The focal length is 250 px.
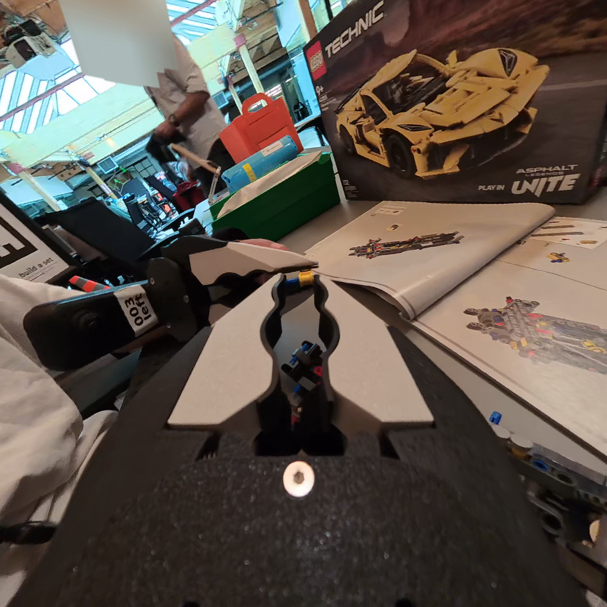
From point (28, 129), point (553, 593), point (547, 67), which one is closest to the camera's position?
point (553, 593)

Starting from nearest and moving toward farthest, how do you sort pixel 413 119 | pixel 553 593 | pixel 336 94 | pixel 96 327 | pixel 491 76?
pixel 553 593 → pixel 96 327 → pixel 491 76 → pixel 413 119 → pixel 336 94

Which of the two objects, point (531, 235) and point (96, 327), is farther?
point (531, 235)

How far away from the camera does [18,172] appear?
4695 mm

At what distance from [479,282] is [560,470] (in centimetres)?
16.7

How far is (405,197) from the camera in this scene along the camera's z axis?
1.412 feet

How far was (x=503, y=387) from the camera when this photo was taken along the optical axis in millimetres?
171

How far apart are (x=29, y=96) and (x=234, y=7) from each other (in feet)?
12.914

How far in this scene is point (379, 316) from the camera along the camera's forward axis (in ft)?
0.884

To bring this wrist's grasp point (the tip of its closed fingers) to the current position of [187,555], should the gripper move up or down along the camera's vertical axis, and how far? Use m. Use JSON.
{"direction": "down", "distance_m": 0.055}

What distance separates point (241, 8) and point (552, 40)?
23.598ft

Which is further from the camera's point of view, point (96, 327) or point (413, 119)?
point (413, 119)

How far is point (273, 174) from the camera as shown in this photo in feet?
1.669

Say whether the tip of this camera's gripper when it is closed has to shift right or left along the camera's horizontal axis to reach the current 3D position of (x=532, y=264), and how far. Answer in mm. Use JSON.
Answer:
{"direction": "right", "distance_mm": 207}

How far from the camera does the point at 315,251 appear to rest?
0.445m

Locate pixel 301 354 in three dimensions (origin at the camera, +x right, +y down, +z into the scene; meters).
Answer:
(-0.002, 0.048, 0.240)

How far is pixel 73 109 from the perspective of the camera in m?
4.645

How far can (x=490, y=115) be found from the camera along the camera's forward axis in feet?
0.903

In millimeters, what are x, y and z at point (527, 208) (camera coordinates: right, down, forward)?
(237, -101, 270)

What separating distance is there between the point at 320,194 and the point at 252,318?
51.0 centimetres

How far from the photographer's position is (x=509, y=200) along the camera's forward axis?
310 millimetres

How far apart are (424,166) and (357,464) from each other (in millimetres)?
427

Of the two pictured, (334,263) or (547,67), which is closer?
(547,67)

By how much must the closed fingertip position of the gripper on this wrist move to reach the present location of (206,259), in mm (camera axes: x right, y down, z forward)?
(-70, -17, 33)

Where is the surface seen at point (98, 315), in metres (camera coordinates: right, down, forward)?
(-0.142, 0.008, 0.176)

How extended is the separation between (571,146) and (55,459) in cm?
58.1

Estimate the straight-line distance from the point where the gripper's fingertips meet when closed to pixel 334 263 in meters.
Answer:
0.242
